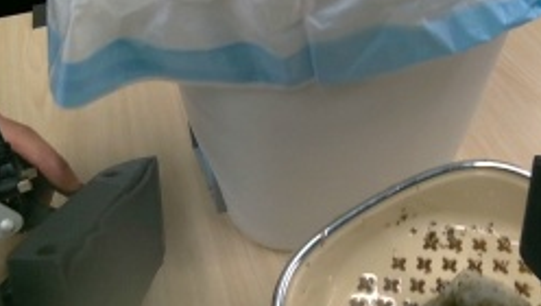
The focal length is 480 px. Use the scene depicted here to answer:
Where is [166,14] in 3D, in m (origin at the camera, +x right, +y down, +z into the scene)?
(-0.036, -0.049, 0.170)

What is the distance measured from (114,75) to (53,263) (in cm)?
13.5

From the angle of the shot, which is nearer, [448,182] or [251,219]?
[448,182]

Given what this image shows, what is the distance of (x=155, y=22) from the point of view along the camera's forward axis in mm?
174

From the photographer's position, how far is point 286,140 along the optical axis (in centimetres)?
23.5

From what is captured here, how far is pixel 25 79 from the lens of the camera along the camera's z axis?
476 millimetres

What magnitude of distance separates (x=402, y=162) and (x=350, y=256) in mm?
85

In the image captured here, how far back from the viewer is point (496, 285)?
19.4cm

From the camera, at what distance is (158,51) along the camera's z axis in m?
0.184

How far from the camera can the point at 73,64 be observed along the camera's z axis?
0.178 metres

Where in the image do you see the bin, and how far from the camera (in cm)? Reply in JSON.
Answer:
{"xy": [319, 130], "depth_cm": 22.8}

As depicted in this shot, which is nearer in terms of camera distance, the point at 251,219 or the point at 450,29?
the point at 450,29

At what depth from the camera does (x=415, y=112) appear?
0.239 m

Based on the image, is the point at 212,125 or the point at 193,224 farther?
the point at 193,224

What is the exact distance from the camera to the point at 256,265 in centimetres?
32.7

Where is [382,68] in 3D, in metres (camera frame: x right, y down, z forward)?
(0.045, -0.034, 0.188)

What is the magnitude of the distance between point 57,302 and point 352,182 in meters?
0.216

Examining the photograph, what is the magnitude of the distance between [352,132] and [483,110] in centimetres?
23.7
